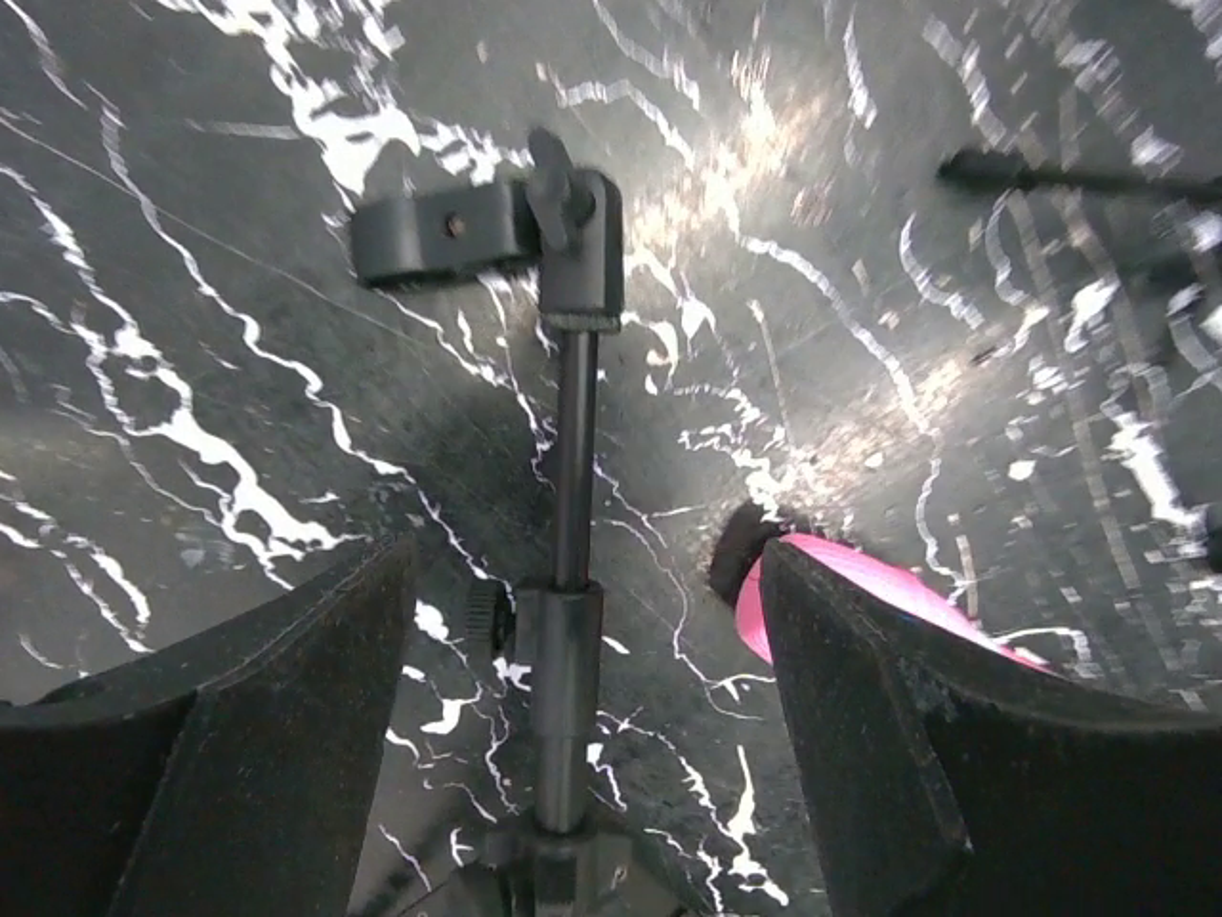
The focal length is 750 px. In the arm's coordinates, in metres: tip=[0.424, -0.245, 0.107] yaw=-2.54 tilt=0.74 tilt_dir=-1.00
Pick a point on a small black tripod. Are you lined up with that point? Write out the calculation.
Small black tripod: pixel (554, 864)
Spot straight below the gripper: (583, 512)
Error right in the picture ≈ -0.007 m
Error up in the picture ≈ -0.095 m
Picture right, in the arm's axes = (cos(yaw), sin(yaw)) = (cos(-2.54), sin(-2.54)) = (-0.824, -0.566)
Picture up, in the arm's axes = (-sin(yaw), cos(yaw)) = (0.566, -0.824)
Move = error right · picture right + error up · picture up = -0.007 · (-0.824, -0.566) + (-0.095) · (0.566, -0.824) = (-0.048, 0.082) m
Goal = tip + move = (0.424, -0.245) + (-0.048, 0.082) = (0.376, -0.163) m
Distance to move = √((-0.048)² + 0.082²) = 0.095 m
Lined up (within 0.02 m)? 0.095 ≥ 0.02, so no
